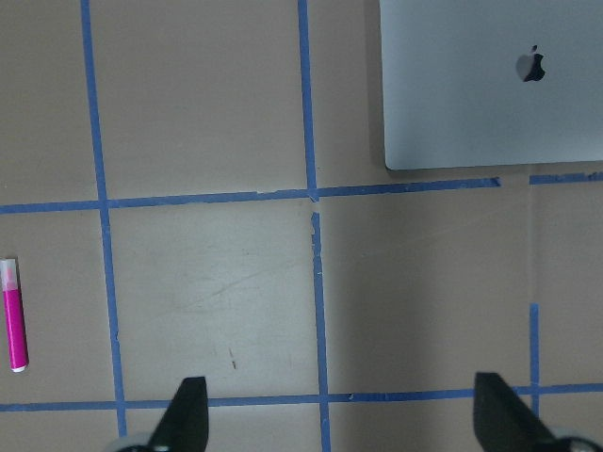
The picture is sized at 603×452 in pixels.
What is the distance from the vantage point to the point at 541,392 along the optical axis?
0.498m

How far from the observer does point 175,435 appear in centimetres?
11.2

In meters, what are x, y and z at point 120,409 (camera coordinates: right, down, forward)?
(-0.219, 0.216, 0.520)

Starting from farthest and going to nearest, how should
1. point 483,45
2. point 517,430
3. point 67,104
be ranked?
point 67,104 → point 483,45 → point 517,430

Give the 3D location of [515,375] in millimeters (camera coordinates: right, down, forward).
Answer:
(241, 168, 498)

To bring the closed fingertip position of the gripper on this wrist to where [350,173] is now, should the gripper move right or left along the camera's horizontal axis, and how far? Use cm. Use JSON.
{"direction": "right", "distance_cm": 3.9}

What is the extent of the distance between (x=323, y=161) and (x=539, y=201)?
241mm

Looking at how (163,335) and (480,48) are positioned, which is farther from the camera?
(163,335)

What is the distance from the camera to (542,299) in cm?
48.9

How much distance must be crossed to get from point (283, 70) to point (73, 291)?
13.79 inches

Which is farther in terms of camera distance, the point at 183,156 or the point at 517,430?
the point at 183,156

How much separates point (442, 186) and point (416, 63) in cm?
13.5

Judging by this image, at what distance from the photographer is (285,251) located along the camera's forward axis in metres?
0.495

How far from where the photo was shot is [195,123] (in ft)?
1.597

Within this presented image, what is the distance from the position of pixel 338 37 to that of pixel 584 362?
45.6 cm

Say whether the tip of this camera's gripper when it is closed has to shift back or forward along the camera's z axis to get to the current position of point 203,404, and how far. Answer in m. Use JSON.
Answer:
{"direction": "back", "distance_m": 0.019}

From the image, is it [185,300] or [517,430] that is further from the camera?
[185,300]

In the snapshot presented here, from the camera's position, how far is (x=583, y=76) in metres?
0.459

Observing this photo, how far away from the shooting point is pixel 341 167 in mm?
484

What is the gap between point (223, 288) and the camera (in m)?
0.502

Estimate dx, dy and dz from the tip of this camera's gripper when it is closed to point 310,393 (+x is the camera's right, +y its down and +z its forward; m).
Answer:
(-0.005, 0.135, 0.349)

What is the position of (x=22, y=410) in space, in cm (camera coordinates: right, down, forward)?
(-34.1, 22.1, 52.5)

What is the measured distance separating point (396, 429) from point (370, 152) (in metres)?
0.322

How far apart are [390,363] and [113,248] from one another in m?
0.345

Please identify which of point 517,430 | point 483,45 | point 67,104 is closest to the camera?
point 517,430

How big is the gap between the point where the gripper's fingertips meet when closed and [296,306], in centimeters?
34.2

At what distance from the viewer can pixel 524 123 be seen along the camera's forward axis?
466mm
